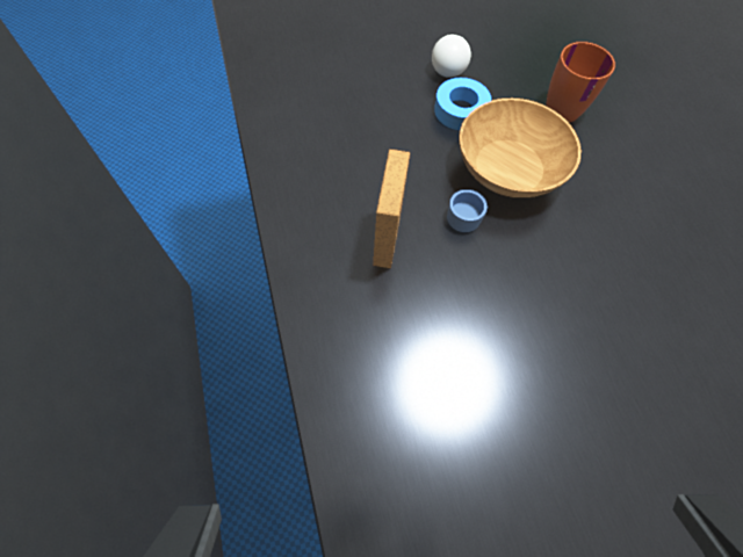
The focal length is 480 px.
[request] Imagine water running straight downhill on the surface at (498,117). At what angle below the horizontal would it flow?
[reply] Approx. 58 degrees.
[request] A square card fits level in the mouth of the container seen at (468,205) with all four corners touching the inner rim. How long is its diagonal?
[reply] Approx. 1 inch.
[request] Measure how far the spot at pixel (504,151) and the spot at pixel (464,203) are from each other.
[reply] Approx. 3 inches.
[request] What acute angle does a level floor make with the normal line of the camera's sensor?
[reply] Approx. 64 degrees.
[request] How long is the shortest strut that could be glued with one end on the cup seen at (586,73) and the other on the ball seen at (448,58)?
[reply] Approx. 4 inches.
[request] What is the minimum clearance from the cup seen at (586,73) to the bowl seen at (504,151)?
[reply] Approx. 1 inch.
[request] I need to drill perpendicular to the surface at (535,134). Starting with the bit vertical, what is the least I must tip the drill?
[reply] Approx. 50 degrees.
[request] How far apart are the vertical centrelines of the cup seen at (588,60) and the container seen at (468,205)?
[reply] Approx. 7 inches.
